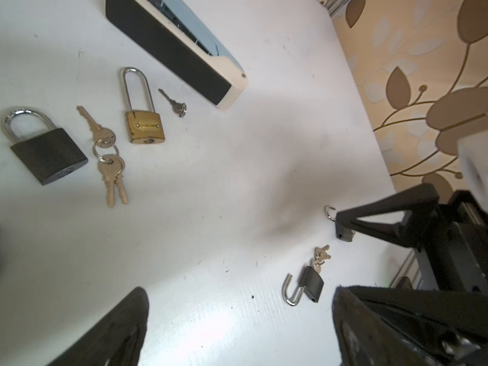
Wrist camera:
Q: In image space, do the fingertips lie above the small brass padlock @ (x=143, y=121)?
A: No.
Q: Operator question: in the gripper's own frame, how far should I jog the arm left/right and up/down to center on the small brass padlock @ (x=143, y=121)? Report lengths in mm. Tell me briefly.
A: Move 88 millimeters to the left and 51 millimeters up.
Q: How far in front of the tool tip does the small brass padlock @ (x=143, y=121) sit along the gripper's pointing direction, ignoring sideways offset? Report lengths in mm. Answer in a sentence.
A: The remaining forward travel before the fingers are even with the small brass padlock @ (x=143, y=121) is 132 millimeters.
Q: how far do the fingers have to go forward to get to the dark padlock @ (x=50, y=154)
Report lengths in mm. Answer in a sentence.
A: Measured along the approach axis, the fingertips are short of the dark padlock @ (x=50, y=154) by 77 millimeters.
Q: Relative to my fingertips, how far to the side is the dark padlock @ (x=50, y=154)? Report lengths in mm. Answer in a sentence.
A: Taken left-right from the claw, the dark padlock @ (x=50, y=154) is located 133 millimeters to the left.
